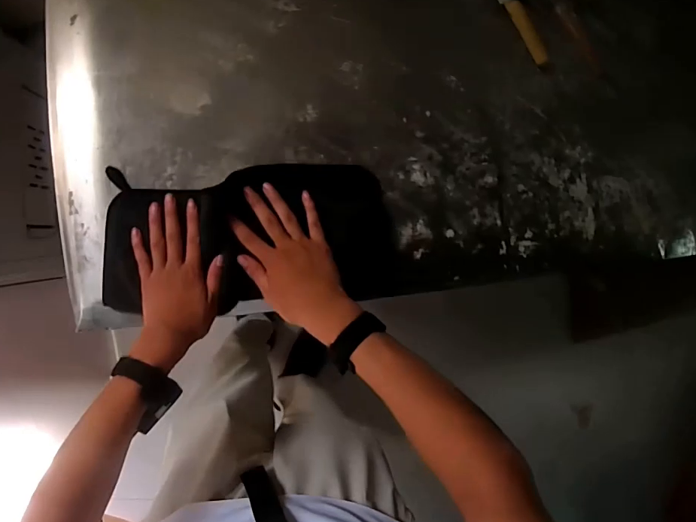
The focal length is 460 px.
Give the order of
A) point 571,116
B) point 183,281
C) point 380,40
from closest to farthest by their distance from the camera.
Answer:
1. point 183,281
2. point 380,40
3. point 571,116

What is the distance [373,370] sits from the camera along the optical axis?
43.2 cm

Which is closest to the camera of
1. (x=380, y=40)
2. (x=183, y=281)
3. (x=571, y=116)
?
(x=183, y=281)

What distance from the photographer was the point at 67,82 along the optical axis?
0.482 m

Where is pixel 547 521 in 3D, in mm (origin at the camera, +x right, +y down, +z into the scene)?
(163, 186, 285)

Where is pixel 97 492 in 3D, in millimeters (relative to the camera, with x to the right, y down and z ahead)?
(-204, 198, 313)

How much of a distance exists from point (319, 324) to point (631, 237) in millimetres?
545

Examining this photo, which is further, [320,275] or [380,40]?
[380,40]

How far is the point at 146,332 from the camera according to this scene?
0.442 m

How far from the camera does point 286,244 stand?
1.698 feet

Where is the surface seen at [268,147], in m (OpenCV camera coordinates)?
(-0.090, -0.134, 0.529)

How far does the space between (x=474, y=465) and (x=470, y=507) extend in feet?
0.113

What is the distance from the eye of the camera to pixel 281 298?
50.1 centimetres

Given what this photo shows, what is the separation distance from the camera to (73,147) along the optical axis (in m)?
0.486

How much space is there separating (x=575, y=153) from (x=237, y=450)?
0.636 meters

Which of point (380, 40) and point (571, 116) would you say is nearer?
point (380, 40)

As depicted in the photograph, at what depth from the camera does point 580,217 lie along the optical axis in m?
0.622

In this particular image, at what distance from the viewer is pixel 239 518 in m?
0.444

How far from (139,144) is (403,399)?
410mm

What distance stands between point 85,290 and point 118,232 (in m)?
0.084

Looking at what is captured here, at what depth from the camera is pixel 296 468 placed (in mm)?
558

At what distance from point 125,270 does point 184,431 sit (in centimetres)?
24.3
